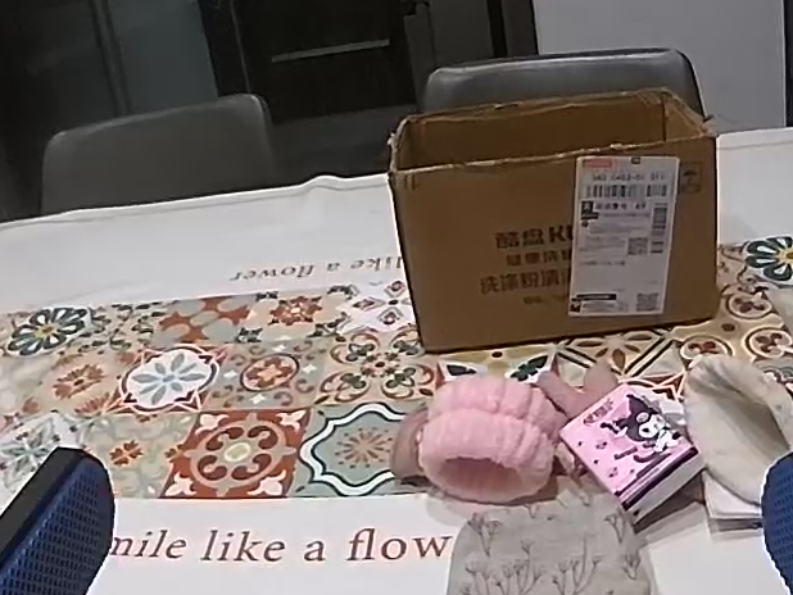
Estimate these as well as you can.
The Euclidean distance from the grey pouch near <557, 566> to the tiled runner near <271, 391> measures 292mm.
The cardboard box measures 229mm across.
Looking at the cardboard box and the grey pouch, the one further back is the cardboard box.
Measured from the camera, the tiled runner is 591mm away.
